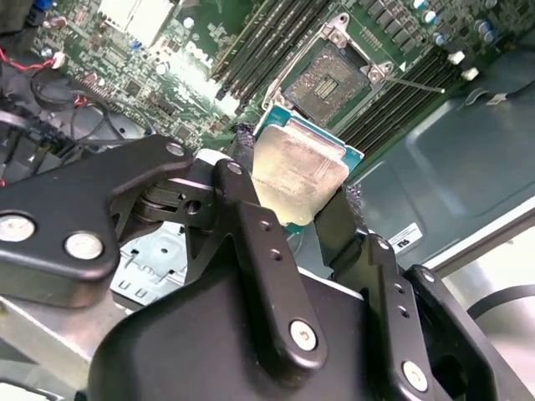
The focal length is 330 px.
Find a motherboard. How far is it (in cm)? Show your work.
Position in the image: (364, 67)
Edge pixels: (72, 77), (476, 77)
Size in the image = 476 - 72 = 404 px
Actual size: about 34.5 cm
Distance = focal length * actual size / size in the image = 330 * 34.5 / 404 = 28.2 cm
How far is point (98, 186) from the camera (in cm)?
7.5
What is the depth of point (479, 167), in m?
0.23
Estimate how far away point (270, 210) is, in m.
0.09
